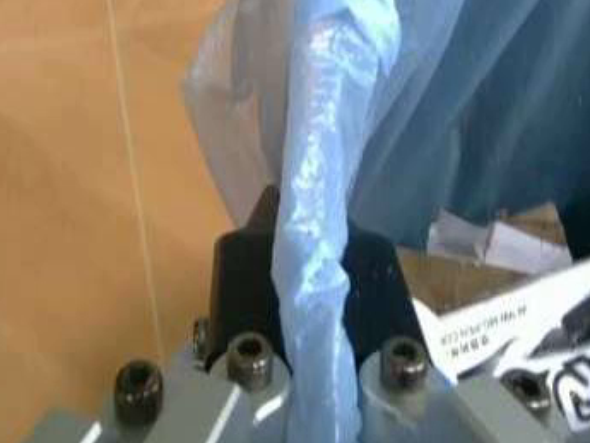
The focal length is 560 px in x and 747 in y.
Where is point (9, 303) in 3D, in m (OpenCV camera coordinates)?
(-0.266, 0.057, 0.493)

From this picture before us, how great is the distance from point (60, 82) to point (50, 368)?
25.5 centimetres

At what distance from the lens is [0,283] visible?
0.499 meters

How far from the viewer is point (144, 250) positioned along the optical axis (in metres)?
0.539

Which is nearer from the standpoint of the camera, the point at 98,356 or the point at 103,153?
the point at 98,356

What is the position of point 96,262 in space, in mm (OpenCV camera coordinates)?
(-194, 30, 524)

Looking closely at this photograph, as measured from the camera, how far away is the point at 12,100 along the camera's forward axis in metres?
0.584

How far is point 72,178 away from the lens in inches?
21.95

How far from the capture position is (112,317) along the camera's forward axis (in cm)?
50.5

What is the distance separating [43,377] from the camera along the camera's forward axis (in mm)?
473

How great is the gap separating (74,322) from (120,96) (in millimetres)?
209

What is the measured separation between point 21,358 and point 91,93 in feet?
0.782

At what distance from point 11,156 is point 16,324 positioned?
0.477 ft

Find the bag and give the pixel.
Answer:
[313, 318]

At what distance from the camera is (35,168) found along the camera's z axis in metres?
0.555

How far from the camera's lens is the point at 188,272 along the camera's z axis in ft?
1.760
